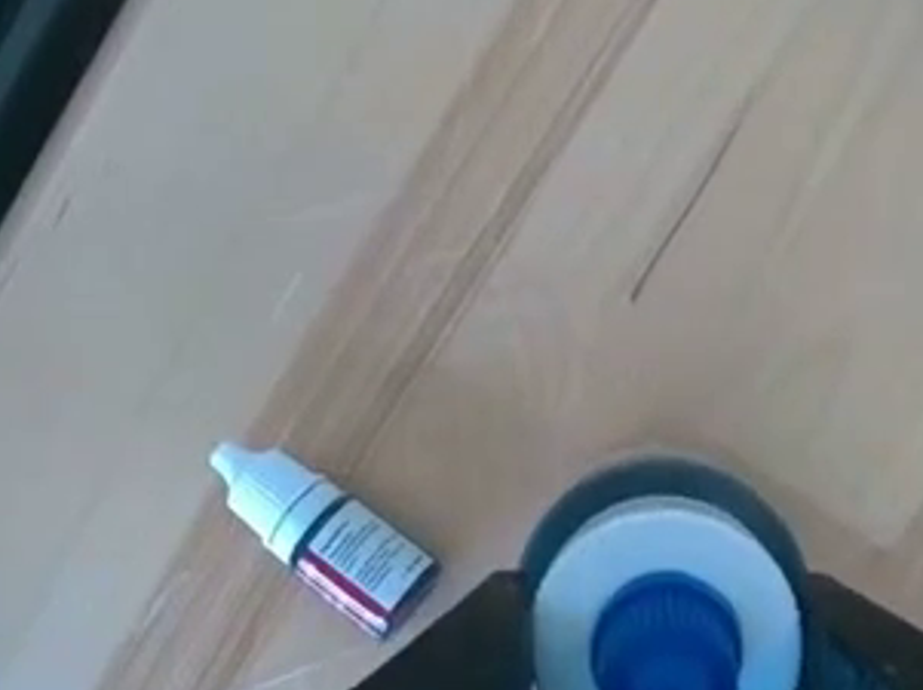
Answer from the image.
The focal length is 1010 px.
Query: What is the depth value of the food coloring bottle? A rough figure will do.
Result: Around 0.09 m.
Query: Does the width of the white cap exceed 0.034 m? Write 1 for yes and 0 for no.
Result: 0
